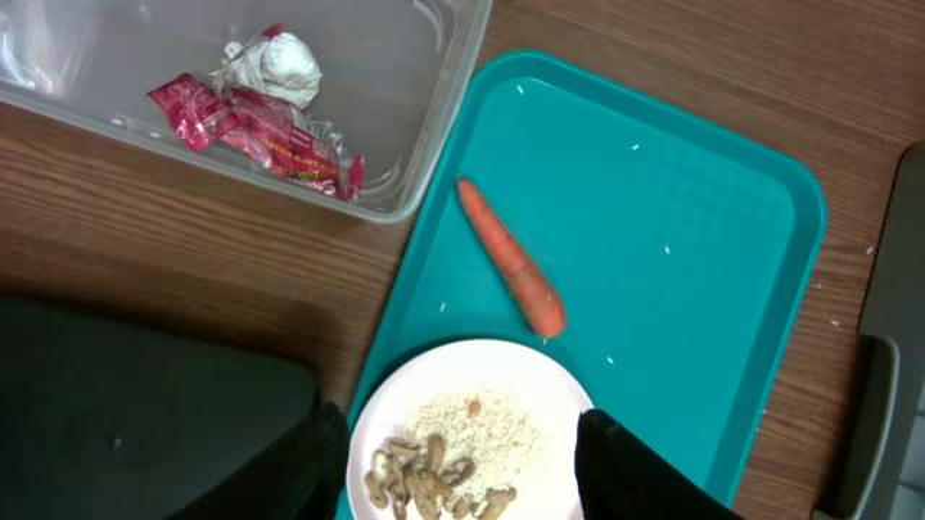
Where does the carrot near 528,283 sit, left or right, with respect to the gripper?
Right!

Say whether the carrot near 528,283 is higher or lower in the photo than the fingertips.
In the photo, the carrot near 528,283 appears higher than the fingertips.

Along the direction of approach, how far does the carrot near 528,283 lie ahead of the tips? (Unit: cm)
Looks like 21.9cm.

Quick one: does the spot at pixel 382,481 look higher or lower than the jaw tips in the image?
The spot at pixel 382,481 is lower in the image.

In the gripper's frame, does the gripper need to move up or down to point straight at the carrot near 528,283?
You'd move down.

